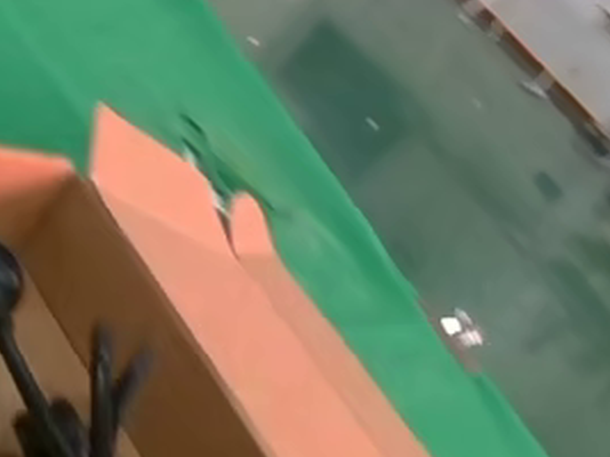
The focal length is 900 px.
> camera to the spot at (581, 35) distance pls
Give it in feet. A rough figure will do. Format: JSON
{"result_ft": 22}
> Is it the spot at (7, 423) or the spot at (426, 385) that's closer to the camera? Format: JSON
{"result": "spot at (7, 423)"}
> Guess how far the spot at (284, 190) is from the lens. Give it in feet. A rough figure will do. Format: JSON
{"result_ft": 2}
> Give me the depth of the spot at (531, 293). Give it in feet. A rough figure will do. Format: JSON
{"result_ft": 13}
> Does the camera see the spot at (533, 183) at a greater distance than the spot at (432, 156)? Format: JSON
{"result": true}
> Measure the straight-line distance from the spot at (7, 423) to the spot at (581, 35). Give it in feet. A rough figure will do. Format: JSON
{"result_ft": 22}
